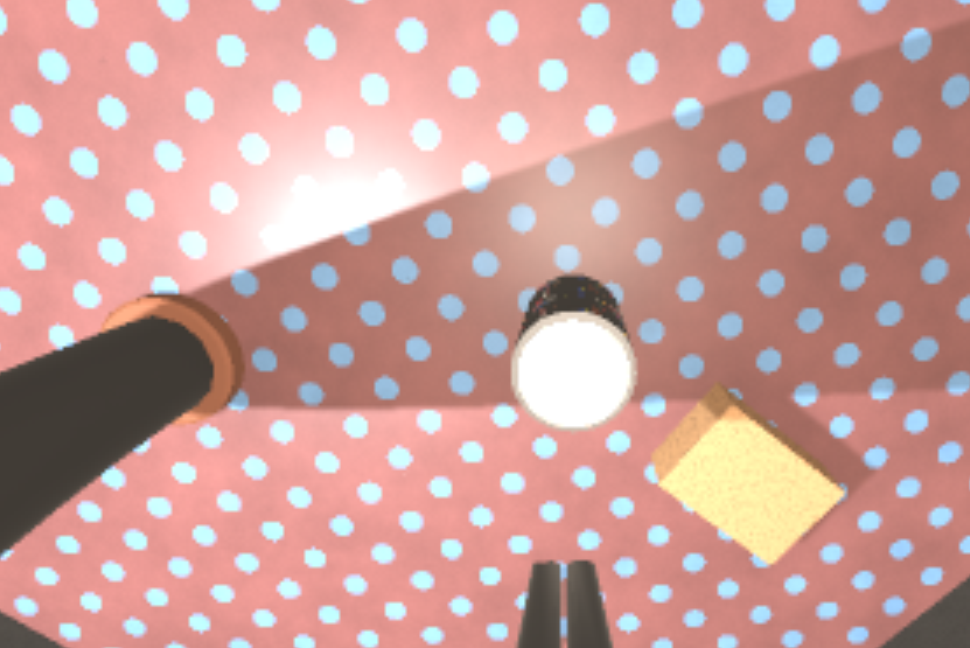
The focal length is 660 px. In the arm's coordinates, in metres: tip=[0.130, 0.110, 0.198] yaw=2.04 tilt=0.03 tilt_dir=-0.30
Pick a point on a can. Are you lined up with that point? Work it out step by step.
Can: pixel (572, 355)
Going straight down, the gripper lands at: (569, 340)
Gap right in the picture ≈ 0.001 m
Gap up in the picture ≈ -0.009 m
Picture right, in the arm's axes = (cos(yaw), sin(yaw)) = (cos(2.04), sin(2.04)) = (-0.452, 0.892)
Picture up, in the arm's axes = (-sin(yaw), cos(yaw)) = (-0.892, -0.452)
Move = gap right * picture right + gap up * picture up = 0.001 * (-0.452, 0.892) + (-0.009) * (-0.892, -0.452) = (0.008, 0.005) m
Goal = tip + move = (0.130, 0.110) + (0.008, 0.005) = (0.138, 0.115) m
Length of the move = sqrt(0.008^2 + 0.005^2) = 0.009 m
Lined up (within 0.02 m)? 0.009 < 0.02, so yes
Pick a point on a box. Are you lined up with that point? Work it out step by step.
Box: pixel (744, 474)
Going straight down, the gripper lands at: (569, 340)
Gap right in the picture ≈ 0.117 m
Gap up in the picture ≈ -0.113 m
Picture right, in the arm's axes = (cos(yaw), sin(yaw)) = (cos(2.04), sin(2.04)) = (-0.452, 0.892)
Picture up, in the arm's axes = (-sin(yaw), cos(yaw)) = (-0.892, -0.452)
Move = gap right * picture right + gap up * picture up = 0.117 * (-0.452, 0.892) + (-0.113) * (-0.892, -0.452) = (0.048, 0.155) m
Goal = tip + move = (0.130, 0.110) + (0.048, 0.155) = (0.178, 0.265) m
Length of the move = sqrt(0.048^2 + 0.155^2) = 0.162 m
Lined up (within 0.02 m)? 0.162 >= 0.02, so no
